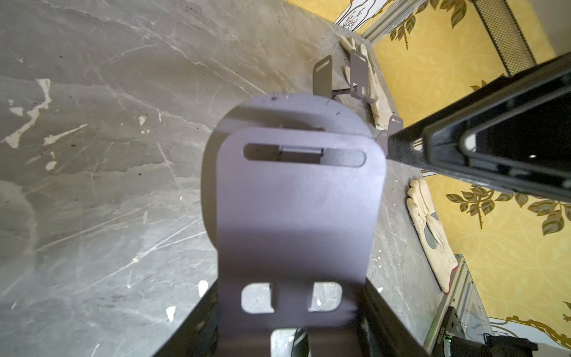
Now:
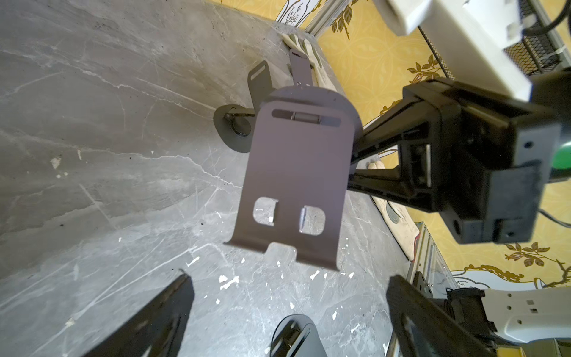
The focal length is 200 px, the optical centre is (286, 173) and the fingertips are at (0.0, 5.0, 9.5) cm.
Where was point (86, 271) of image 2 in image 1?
[152, 219]
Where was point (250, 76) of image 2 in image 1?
[315, 68]
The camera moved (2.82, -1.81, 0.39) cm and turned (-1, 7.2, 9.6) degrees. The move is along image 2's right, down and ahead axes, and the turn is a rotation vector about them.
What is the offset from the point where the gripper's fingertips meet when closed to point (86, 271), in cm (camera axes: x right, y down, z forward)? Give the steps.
In image 1: (152, 219)
Lens distortion: small
Corrected for the turn = (152, 219) rotated by (1, -7.2, -9.6) degrees = (124, 246)
Shift in x = 124 - 86 = 38 px
Pixels from centre = 124 - 286 = -162 px
Depth = (focal length × move right - pixels from centre × move ahead) / shift = (200 × 2.82 - (-162) × 0.39) / 38 = (564 - (-63.18)) / 38 = 627.18 / 38 = 16.5 cm
Right of the camera ≈ -16.7 cm
Down from the camera ≈ 7.7 cm
Offset = (right, down, depth) - fingertips = (-16.7, 7.7, 16.5) - (0.0, 5.0, 9.5) = (-16.7, 2.7, 7.0) cm
If I closed now, would that point be between the fingertips? no
